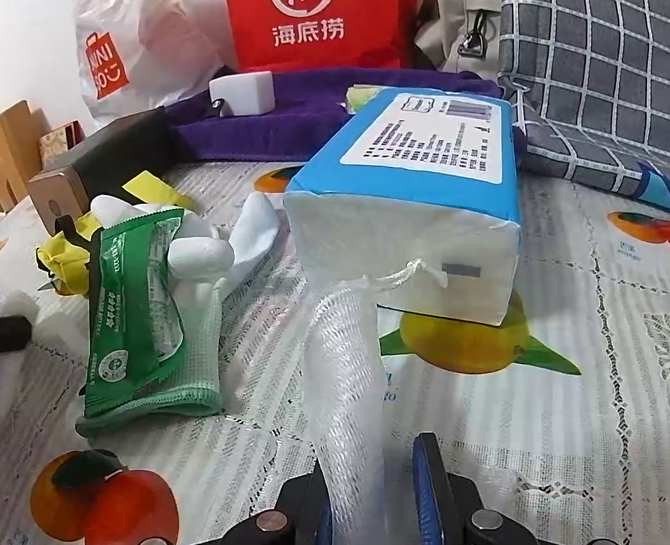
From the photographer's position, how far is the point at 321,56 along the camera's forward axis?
45.1cm

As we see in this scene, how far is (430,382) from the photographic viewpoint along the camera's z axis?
0.449 feet

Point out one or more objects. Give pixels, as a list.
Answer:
- white mesh drawstring pouch [350,397]

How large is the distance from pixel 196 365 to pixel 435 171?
119 mm

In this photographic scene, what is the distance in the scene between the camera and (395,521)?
3.87 inches

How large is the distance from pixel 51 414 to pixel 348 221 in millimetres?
167

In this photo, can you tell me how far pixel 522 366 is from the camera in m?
0.14

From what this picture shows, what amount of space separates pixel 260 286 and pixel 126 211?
0.344 ft

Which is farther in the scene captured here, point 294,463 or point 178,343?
point 178,343

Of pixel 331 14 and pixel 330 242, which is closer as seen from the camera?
pixel 330 242

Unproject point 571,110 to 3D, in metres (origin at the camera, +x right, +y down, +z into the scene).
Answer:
(0.228, -0.176, 0.321)

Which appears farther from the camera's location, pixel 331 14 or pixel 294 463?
pixel 331 14

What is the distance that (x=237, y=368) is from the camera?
153 mm

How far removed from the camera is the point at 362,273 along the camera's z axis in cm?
16.1

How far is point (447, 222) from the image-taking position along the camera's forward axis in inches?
5.19

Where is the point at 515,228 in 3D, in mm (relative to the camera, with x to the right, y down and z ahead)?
(61, -17, 123)

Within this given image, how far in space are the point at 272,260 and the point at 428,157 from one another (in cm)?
9.8

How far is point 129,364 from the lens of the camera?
141 millimetres
